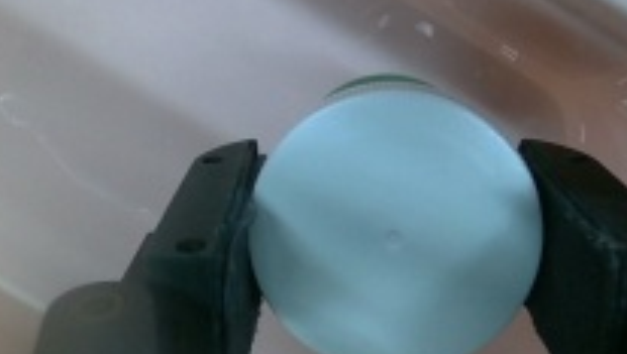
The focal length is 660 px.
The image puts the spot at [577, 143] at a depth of 7.4 in.
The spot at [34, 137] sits 8.0 in from the camera.
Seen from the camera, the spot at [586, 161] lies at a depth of 3.7 in.
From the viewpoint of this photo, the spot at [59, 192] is 8.2 in away.
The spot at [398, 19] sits 7.3 in from the camera.
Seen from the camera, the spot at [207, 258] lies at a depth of 2.9 in.
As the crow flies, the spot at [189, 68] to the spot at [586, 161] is 5.1 in.
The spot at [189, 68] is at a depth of 7.7 in.
